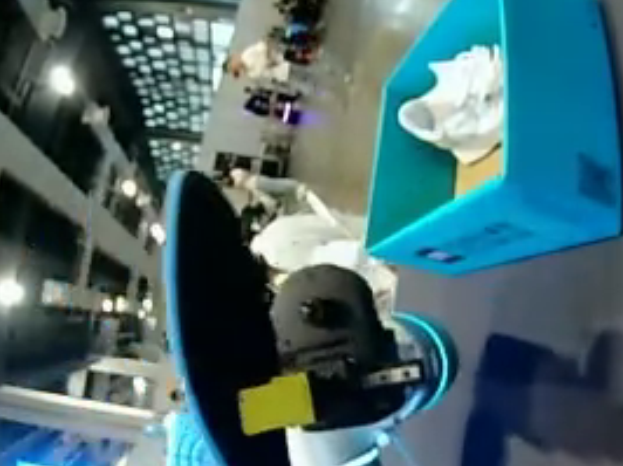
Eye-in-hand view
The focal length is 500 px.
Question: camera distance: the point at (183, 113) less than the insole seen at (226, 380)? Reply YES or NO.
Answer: NO.

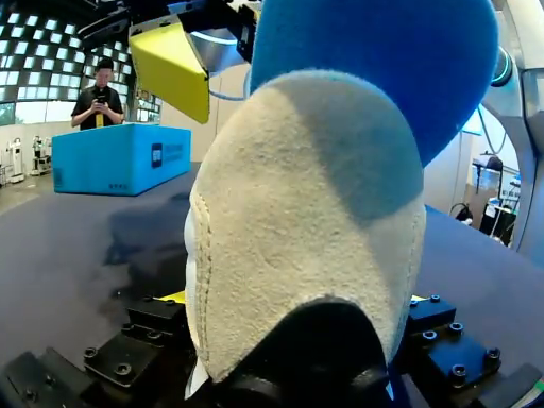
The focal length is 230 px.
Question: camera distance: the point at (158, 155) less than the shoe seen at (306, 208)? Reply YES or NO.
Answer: NO.

